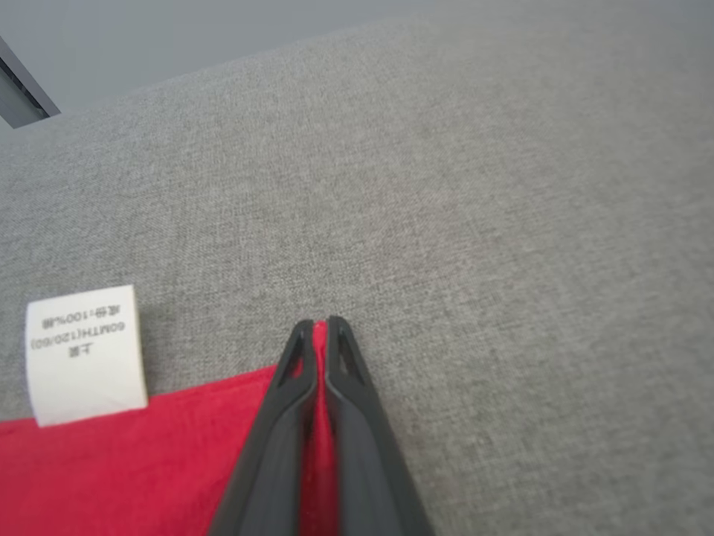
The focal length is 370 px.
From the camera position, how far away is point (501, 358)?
85 millimetres

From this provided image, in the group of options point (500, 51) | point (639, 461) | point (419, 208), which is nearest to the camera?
point (639, 461)

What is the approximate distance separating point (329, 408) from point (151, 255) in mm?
76

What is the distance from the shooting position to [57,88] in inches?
16.43

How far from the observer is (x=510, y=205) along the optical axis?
11.2 centimetres

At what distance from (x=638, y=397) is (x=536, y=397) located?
0.067 ft

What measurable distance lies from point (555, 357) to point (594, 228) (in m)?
0.042

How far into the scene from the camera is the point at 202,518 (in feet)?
0.225

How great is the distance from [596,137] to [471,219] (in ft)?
0.180

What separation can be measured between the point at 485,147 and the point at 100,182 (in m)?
0.141

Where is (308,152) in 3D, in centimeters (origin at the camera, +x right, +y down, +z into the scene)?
(-1.8, -4.1, 13.3)

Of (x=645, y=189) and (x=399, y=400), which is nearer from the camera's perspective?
(x=399, y=400)

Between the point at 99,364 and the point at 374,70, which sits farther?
the point at 374,70

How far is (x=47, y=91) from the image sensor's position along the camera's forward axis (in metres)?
0.418

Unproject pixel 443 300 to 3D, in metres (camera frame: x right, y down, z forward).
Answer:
(0.021, 0.008, 0.094)

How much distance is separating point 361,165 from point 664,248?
0.086 meters

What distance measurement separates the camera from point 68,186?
13.6 centimetres

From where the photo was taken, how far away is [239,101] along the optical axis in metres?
0.161

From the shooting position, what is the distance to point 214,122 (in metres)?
0.152

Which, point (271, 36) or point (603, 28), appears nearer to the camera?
point (603, 28)

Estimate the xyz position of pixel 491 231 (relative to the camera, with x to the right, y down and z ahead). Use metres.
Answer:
(0.037, -0.010, 0.107)

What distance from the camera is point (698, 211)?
0.355 ft

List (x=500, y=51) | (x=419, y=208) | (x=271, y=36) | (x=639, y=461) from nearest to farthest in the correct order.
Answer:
(x=639, y=461), (x=419, y=208), (x=500, y=51), (x=271, y=36)
